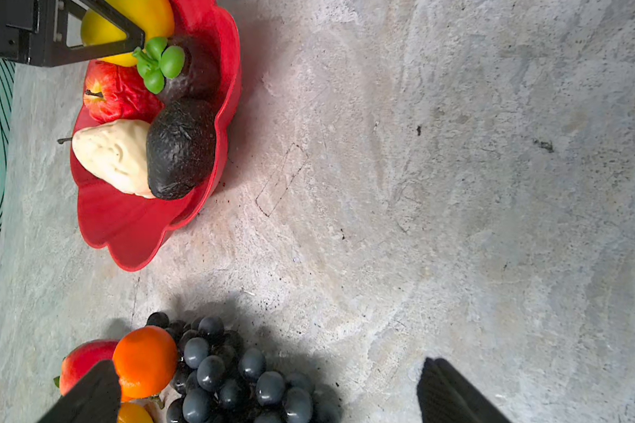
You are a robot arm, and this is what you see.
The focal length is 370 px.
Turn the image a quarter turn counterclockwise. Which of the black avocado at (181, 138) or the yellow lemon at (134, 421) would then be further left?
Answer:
The black avocado.
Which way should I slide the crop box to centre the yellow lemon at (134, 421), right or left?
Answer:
Left.
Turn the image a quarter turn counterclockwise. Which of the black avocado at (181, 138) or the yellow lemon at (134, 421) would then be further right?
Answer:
The yellow lemon.
